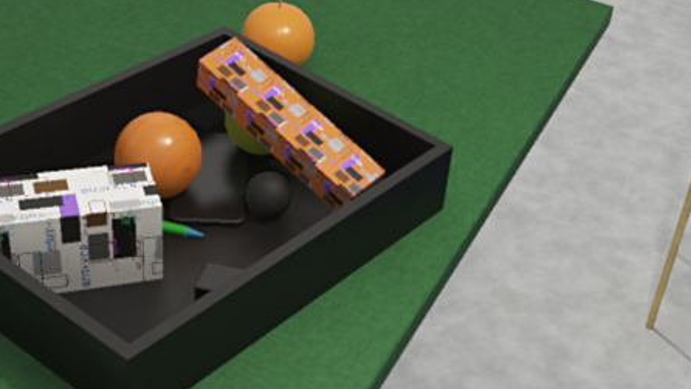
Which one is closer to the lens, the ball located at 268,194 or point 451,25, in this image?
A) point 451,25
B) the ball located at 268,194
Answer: B)
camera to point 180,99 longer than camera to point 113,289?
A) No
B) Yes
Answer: B)
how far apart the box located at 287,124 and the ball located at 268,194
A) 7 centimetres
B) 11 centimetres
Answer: A)
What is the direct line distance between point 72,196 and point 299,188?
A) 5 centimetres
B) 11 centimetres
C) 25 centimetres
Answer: C)
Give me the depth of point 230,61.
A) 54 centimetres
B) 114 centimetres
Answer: B)
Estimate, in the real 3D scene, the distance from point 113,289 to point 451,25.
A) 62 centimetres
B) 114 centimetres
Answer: A)
